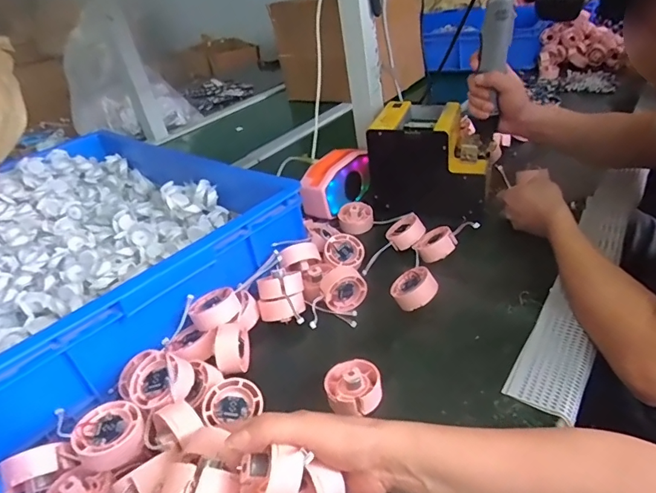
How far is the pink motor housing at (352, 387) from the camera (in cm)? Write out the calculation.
Edge pixels: (324, 387), (382, 387)
Actual size ≈ 5.9 cm
Size in the image = 382 − 324 = 58 px
Focal length ≈ 460 px
Distance from the camera = focal length × actual size ÷ size in the image = 460 × 5.9 ÷ 58 = 46.8 cm
